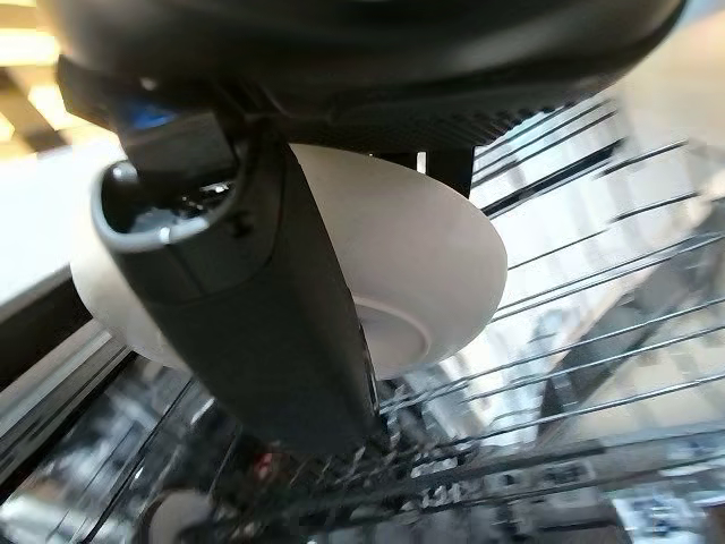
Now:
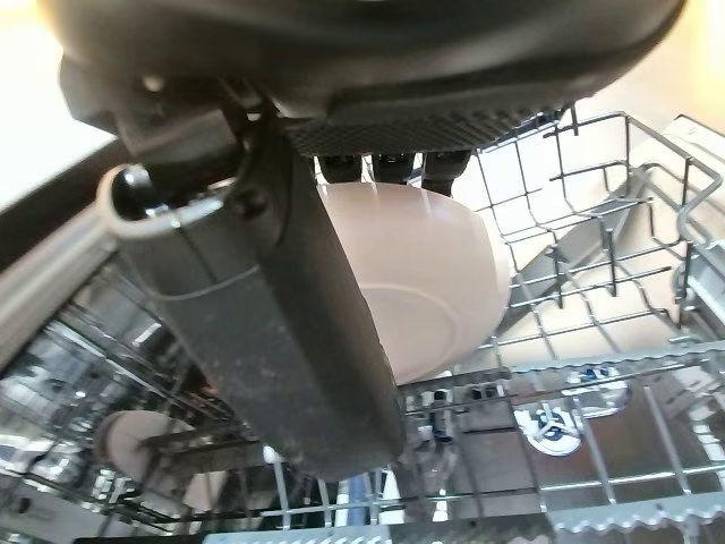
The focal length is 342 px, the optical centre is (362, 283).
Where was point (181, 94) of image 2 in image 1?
on the gripper
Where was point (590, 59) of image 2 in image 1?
on the gripper
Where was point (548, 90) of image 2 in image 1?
on the gripper
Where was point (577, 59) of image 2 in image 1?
on the gripper
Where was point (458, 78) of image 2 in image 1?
on the gripper
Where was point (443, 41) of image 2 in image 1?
on the gripper
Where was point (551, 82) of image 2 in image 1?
on the gripper
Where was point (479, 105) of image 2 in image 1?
on the gripper
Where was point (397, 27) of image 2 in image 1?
on the gripper
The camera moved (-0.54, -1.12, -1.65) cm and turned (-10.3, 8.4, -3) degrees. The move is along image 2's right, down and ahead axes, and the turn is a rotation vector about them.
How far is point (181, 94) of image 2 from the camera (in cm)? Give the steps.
Match in image 1: it moves with the camera, so can't triangulate
Estimated depth ~ 4.7 cm
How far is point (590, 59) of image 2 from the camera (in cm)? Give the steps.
Match in image 1: it moves with the camera, so can't triangulate
Estimated depth ~ 4.6 cm
